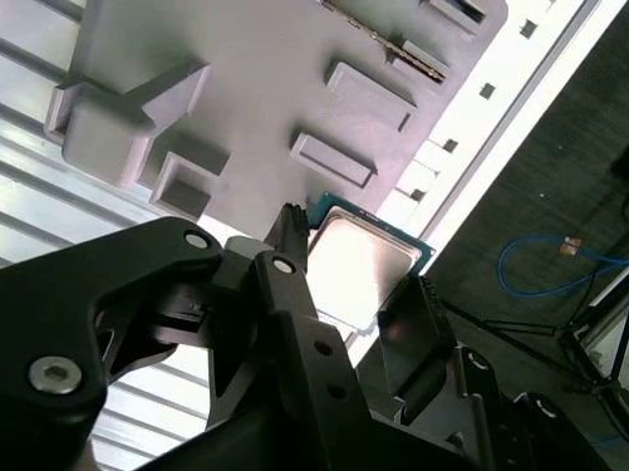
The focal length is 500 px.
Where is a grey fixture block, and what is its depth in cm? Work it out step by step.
Pixel: (349, 82)
Edge pixels: (331, 72), (408, 120)
Apparent span = √((408 − 331)² + (120 − 72)²) = 91 px
Real span ≈ 5.6 cm
Distance = focal length × real span / apparent span = 500 × 5.6 / 91 = 30.8 cm
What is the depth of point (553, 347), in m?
1.455
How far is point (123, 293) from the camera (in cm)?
8.7
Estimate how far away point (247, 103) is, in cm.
31.4
